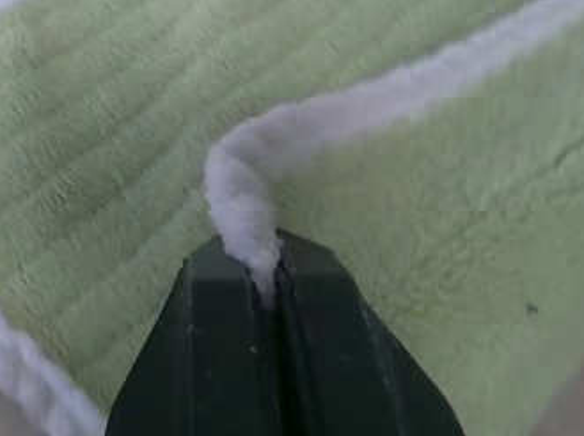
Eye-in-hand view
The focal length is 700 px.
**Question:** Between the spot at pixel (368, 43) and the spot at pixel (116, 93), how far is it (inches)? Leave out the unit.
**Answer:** 1.8

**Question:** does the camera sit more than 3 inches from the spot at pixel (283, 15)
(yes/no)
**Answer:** yes

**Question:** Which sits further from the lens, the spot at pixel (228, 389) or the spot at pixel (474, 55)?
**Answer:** spot at pixel (474, 55)

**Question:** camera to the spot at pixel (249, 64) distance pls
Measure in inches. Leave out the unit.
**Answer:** 4.7

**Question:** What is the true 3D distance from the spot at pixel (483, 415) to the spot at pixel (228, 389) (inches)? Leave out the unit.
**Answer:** 2.2

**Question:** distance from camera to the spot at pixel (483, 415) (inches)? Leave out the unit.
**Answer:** 4.3

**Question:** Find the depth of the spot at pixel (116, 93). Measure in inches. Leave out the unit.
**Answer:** 4.5

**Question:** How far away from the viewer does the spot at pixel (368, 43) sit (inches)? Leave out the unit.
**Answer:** 5.0

